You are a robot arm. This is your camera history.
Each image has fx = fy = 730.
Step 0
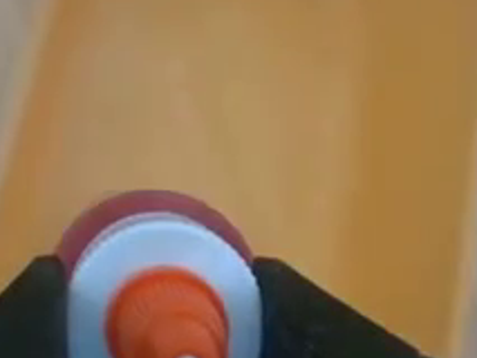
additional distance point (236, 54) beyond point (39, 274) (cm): 20.7
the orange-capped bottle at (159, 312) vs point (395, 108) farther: point (395, 108)
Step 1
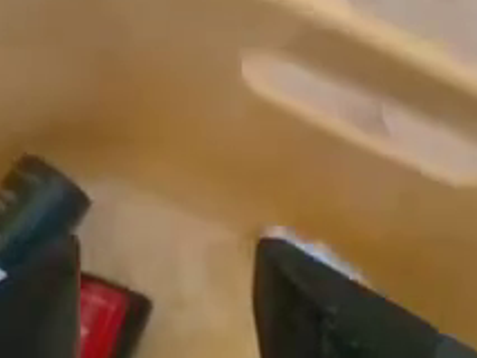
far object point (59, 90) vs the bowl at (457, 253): bowl at (457, 253)
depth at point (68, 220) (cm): 15.3
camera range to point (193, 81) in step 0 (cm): 28.7
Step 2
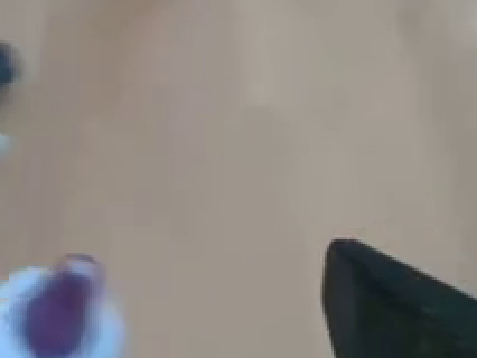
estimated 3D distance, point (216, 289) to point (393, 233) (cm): 8.8
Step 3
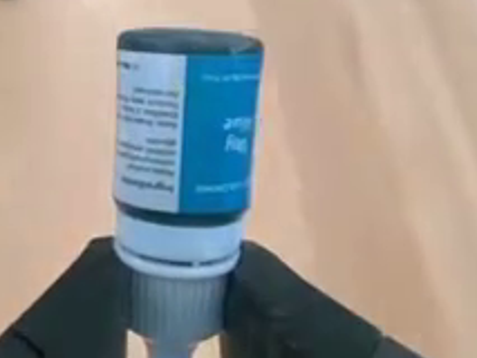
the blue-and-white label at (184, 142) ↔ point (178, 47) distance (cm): 1.2
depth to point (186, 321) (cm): 10.4
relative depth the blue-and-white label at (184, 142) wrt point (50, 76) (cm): -24.0
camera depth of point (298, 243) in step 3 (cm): 32.6
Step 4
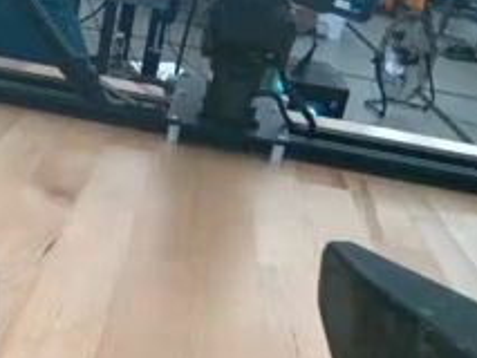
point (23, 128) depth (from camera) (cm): 68.9
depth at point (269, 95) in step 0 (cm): 29.5
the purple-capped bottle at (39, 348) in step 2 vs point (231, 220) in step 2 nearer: purple-capped bottle at (39, 348) in step 2
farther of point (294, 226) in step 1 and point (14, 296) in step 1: point (294, 226) in step 1
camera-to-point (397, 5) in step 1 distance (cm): 20.9
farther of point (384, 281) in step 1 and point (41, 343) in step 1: point (384, 281) in step 1
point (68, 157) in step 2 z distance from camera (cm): 28.1
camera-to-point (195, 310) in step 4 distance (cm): 45.8
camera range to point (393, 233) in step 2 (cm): 32.1
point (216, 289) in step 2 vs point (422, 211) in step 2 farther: point (422, 211) in step 2
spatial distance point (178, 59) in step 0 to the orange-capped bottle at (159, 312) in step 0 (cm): 21.0
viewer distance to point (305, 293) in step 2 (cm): 28.7
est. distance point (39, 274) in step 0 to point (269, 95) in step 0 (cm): 21.5
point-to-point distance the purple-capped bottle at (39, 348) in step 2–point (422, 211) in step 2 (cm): 22.5
